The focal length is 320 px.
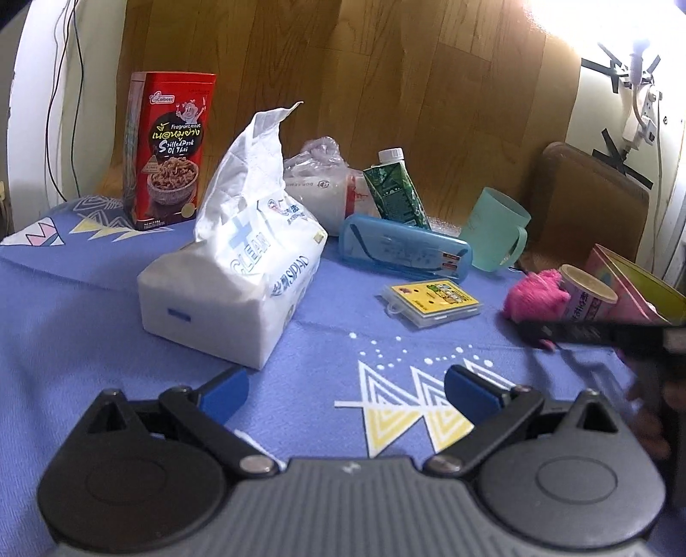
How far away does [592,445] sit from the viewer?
5.4 centimetres

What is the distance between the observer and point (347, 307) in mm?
255

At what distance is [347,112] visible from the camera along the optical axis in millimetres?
409

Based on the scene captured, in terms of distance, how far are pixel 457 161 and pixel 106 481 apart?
1.711 ft

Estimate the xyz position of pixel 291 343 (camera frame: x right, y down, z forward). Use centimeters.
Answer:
(-3.8, 3.2, 20.3)

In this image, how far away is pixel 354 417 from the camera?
162mm

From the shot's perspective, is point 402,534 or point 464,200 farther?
point 464,200

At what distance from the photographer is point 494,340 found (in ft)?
0.839

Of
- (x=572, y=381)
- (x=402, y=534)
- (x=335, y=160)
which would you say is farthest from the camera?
(x=335, y=160)

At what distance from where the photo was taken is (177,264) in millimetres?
151

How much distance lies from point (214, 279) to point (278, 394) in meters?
0.070

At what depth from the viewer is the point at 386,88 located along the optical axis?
15.31 inches

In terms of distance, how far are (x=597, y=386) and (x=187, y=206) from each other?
48.9 centimetres

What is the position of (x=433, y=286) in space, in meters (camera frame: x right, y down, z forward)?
(0.079, -0.007, 0.300)

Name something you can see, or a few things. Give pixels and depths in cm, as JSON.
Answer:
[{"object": "tissue pack", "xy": [240, 274], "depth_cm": 15.3}, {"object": "blue tablecloth", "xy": [86, 309], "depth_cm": 17.6}]

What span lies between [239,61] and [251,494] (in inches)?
19.78

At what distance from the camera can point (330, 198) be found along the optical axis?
1.190ft

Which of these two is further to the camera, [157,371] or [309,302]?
[309,302]
